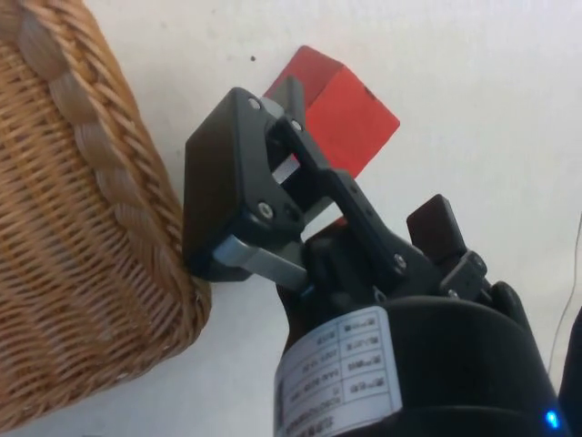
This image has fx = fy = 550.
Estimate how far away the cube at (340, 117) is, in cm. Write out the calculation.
Real size ~ 6.7 cm
Edges: (287, 63), (376, 153)
Apparent size = sqrt((376 - 287)**2 + (153 - 63)**2) = 127 px
Depth = focal length * real size / apparent size = 550 * 6.7 / 127 = 29.0 cm
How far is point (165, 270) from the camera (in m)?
0.264
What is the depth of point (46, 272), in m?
0.288
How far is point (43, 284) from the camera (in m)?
0.291
